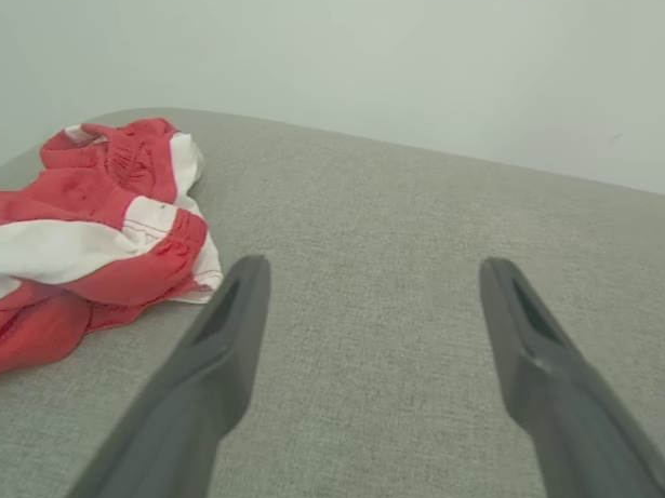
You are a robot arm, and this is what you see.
### How far from the camera would you say point [72, 307] is? A rough figure will do.
It's about 24 cm away.

### I'd like the distance from the camera to point [413, 421]. A rough figure will do.
I'd estimate 23 cm.

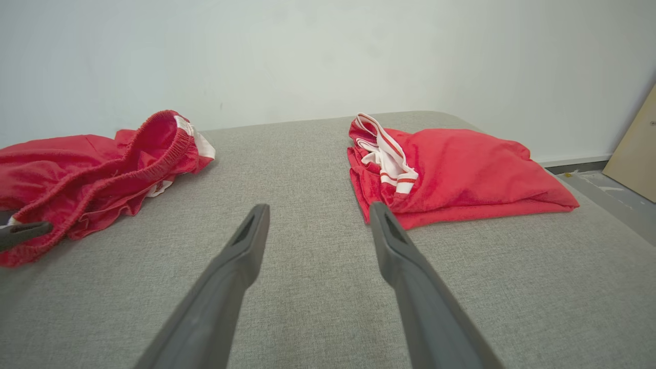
### How far from the camera would you say point [454, 214] is? A rough figure will do.
It's about 23 cm away.

### I'd like the distance from the camera to point [302, 106]. A rough figure will do.
I'd estimate 64 cm.

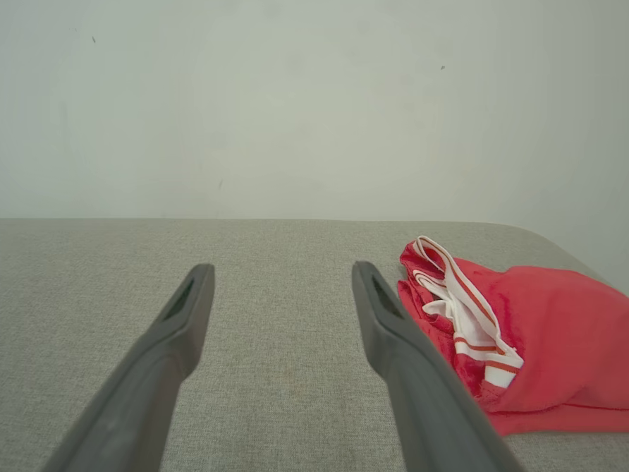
### How far from the camera would you say point [613, 159] is? A rough figure will do.
It's about 64 cm away.

### I'd like the distance from the camera to point [191, 285]. A rough figure will do.
I'd estimate 10 cm.

